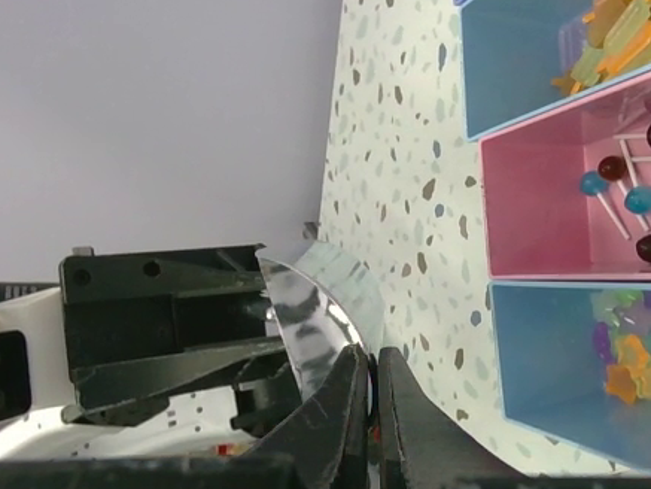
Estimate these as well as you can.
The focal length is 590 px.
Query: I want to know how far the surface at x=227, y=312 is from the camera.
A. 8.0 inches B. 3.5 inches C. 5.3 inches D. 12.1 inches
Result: D. 12.1 inches
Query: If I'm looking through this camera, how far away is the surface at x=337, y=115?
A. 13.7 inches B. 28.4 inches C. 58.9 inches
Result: B. 28.4 inches
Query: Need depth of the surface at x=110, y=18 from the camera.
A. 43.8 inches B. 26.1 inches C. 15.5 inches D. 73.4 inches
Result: B. 26.1 inches
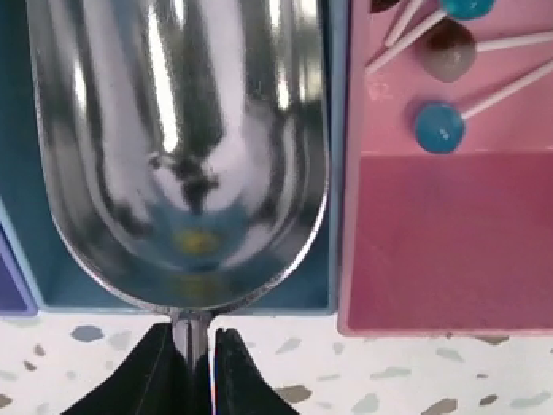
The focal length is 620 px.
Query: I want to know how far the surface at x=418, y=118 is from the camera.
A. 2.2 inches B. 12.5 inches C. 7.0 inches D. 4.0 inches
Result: C. 7.0 inches
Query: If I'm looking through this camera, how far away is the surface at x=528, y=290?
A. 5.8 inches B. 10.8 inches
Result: A. 5.8 inches
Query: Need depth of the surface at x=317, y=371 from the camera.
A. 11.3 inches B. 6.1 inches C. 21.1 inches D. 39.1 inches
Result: A. 11.3 inches
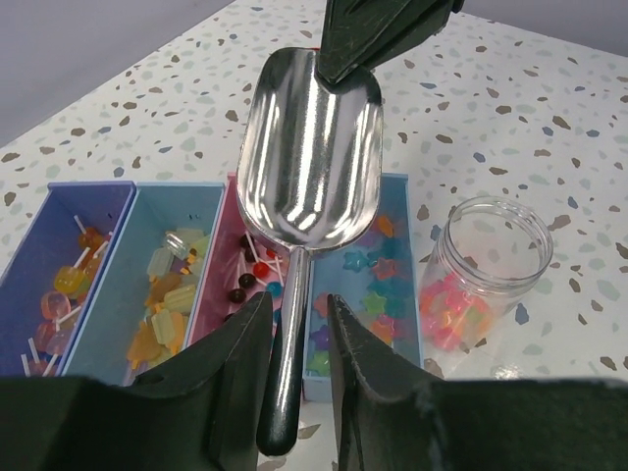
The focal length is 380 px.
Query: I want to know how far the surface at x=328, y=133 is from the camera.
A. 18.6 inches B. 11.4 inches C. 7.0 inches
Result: C. 7.0 inches
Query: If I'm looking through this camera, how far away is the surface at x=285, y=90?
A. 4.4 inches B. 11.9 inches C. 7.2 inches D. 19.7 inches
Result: C. 7.2 inches
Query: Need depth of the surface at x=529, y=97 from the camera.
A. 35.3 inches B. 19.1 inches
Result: B. 19.1 inches
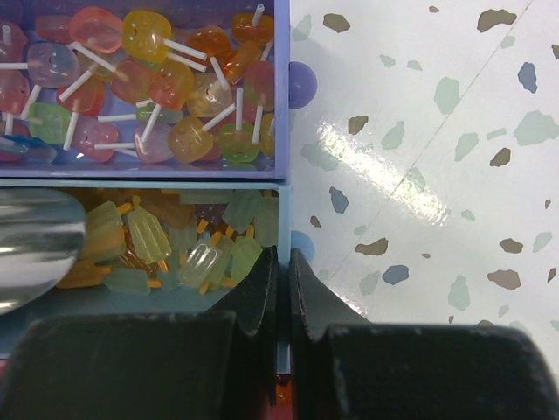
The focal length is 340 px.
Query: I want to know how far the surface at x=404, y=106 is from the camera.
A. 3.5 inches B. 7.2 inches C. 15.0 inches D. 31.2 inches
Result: B. 7.2 inches
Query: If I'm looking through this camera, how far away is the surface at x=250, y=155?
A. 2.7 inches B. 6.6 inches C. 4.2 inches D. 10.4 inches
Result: B. 6.6 inches
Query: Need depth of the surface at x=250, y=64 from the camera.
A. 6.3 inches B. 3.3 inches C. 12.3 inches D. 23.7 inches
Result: A. 6.3 inches
